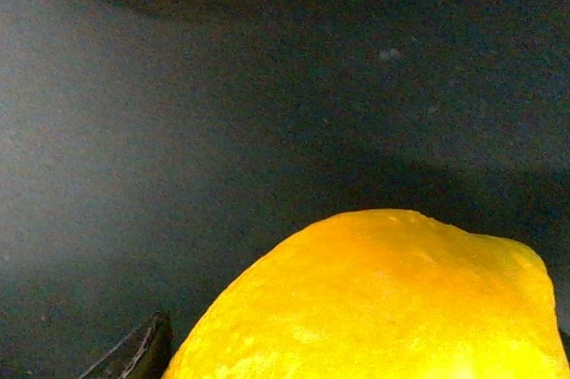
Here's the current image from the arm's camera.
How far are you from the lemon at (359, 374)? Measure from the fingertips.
4.1 centimeters
